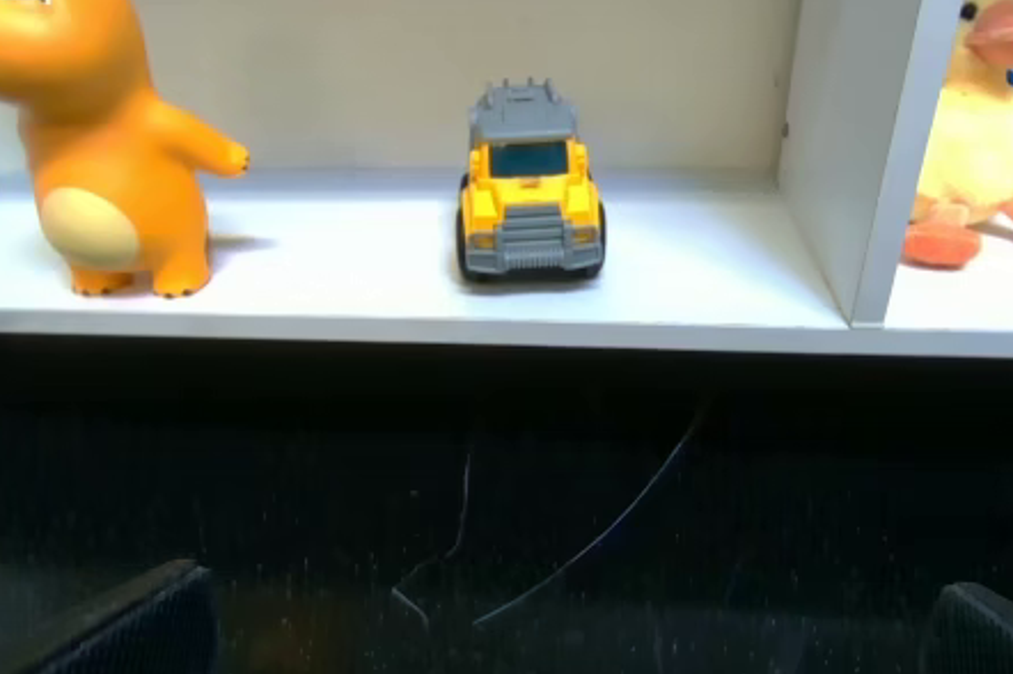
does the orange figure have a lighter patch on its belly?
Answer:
yes, it does
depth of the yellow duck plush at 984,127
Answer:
323 mm
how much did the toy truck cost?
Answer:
can't tell from the photo
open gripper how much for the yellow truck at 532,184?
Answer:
53 mm
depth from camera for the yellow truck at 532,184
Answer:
301 mm
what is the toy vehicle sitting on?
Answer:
a white shelf
